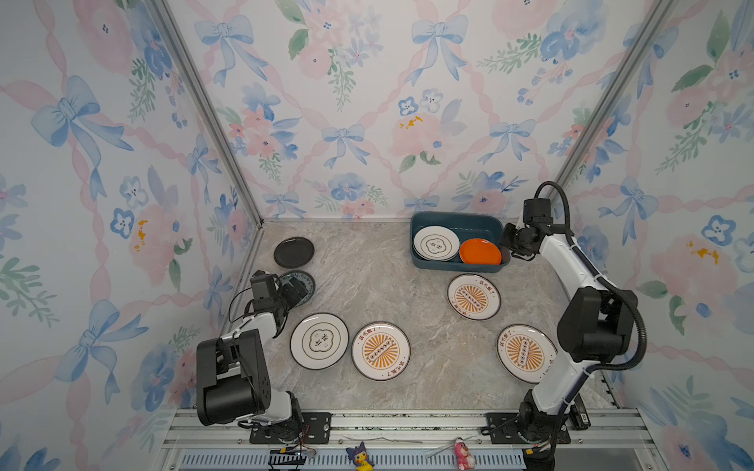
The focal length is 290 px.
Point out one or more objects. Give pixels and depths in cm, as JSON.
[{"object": "black round plate", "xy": [295, 251], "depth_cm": 111.4}, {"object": "teal plastic bin", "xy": [465, 225], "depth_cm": 116.1}]
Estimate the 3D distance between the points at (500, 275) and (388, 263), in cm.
41.1
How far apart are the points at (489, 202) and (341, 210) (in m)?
0.613
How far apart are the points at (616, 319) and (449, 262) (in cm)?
58.9
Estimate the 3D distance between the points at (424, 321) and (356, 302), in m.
0.236
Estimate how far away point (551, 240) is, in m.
0.641
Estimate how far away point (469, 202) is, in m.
1.211
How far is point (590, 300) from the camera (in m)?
0.497
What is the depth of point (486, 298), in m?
0.996
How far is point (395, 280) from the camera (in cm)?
105.0
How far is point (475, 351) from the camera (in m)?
0.888
